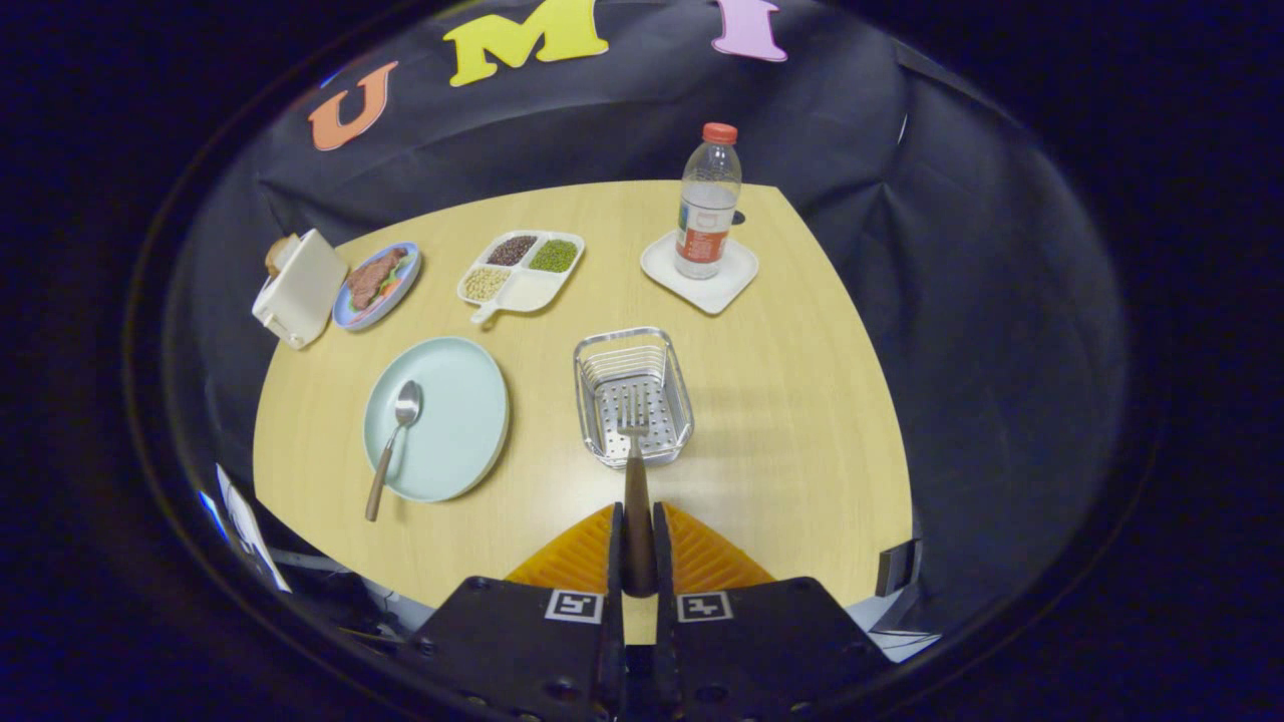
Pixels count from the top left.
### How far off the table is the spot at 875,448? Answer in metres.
Its height is 0.000 metres.

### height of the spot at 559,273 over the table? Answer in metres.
Its height is 0.015 metres.

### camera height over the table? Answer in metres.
It's 0.297 metres up.

